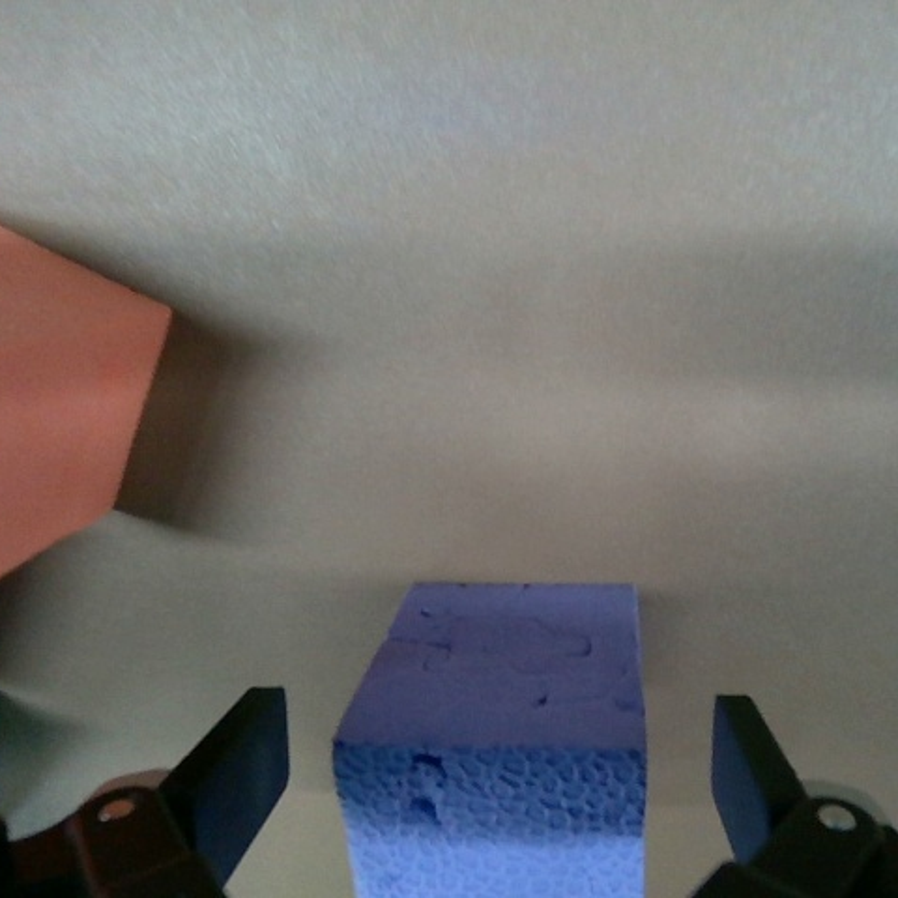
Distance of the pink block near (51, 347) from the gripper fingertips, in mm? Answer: 120
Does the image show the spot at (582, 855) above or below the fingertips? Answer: below
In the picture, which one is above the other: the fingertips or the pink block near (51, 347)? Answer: the pink block near (51, 347)
